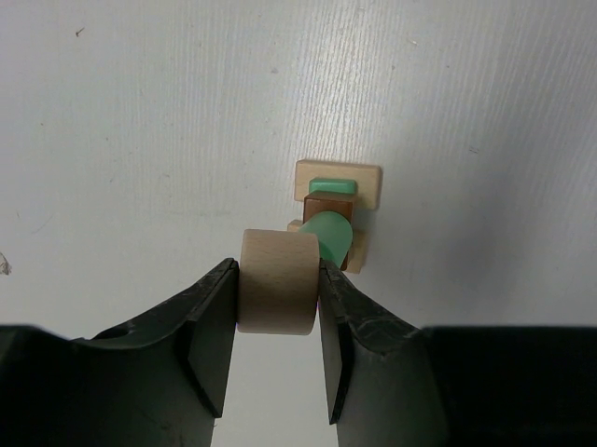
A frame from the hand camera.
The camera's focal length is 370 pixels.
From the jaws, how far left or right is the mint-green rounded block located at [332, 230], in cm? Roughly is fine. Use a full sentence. Seen from the wrist camera, the mint-green rounded block located at [332, 230] is offset from the fingertips by 3 cm right.
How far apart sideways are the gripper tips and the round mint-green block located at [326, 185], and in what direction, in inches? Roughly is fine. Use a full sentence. Laterally, the round mint-green block located at [326, 185] lies away from the gripper tips by 1 in right.
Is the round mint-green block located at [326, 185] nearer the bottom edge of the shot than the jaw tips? No.
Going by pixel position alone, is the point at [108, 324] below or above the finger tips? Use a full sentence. In the image, the point at [108, 324] is below the finger tips.
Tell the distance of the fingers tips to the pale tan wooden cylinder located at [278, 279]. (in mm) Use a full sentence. The distance separating the pale tan wooden cylinder located at [278, 279] from the fingertips is 18 mm.
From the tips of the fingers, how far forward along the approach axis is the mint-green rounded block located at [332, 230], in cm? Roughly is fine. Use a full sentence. The gripper's remaining advance to be level with the mint-green rounded block located at [332, 230] is 4 cm.
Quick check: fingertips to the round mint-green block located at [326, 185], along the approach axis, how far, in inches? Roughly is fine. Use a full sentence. Along the gripper's pointing direction, the round mint-green block located at [326, 185] lies ahead of the fingertips by 4 in.
